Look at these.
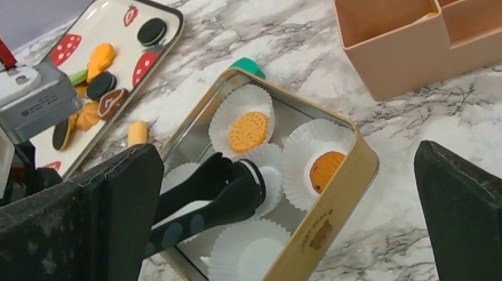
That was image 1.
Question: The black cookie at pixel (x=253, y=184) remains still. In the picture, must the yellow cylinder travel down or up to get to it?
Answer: down

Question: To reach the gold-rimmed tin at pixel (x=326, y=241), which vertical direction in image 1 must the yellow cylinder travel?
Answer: down

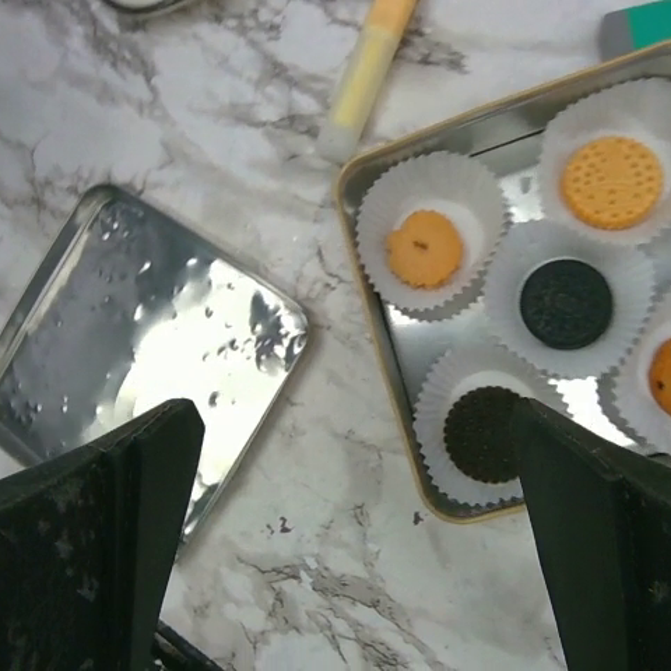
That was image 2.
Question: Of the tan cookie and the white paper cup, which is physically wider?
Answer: the white paper cup

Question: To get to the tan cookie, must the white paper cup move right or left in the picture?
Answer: left

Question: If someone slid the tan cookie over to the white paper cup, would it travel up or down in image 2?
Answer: up

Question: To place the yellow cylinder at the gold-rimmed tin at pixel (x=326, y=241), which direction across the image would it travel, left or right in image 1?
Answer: right

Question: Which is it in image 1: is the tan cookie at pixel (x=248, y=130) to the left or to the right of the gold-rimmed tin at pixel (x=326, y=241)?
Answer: left

